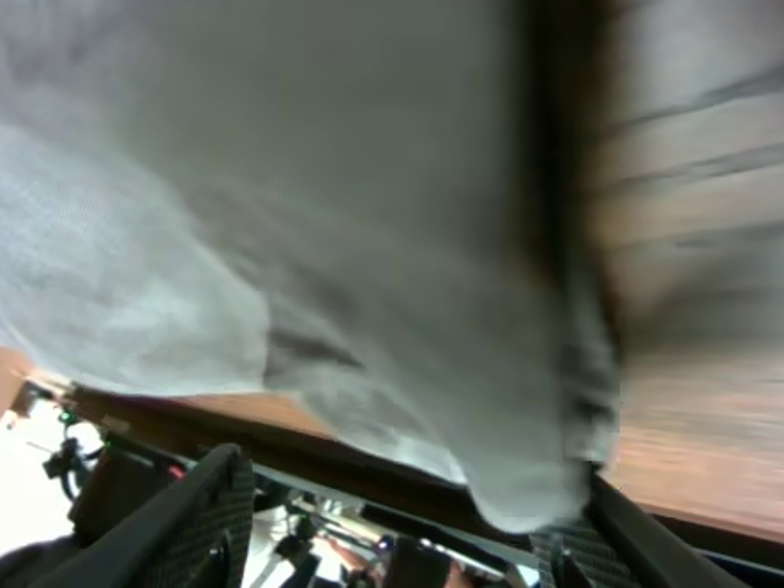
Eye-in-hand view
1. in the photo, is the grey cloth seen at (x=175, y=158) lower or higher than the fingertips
Higher
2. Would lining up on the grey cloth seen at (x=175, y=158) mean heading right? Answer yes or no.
No
